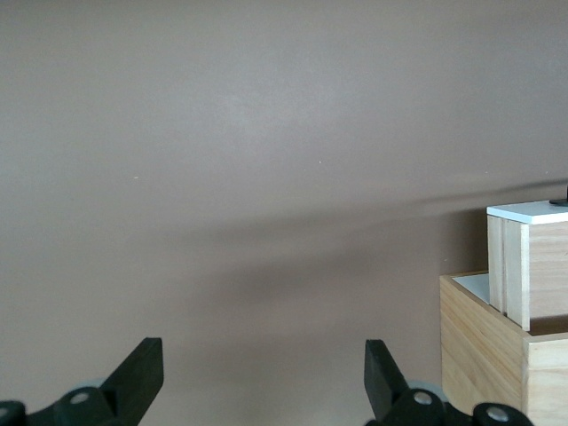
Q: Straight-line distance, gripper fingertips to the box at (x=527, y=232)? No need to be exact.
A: 0.34 m
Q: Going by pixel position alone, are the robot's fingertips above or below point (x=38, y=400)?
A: above
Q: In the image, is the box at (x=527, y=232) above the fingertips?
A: yes
